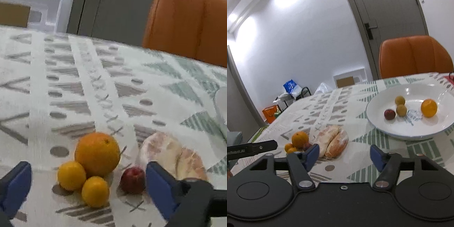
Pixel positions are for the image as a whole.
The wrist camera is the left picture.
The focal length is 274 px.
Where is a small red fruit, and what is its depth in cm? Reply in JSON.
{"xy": [132, 180], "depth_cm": 22.9}
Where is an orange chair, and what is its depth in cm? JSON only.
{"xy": [201, 29], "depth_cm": 82.3}
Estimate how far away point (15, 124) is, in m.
0.268
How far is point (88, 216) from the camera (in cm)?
20.3
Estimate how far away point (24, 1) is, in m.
1.563
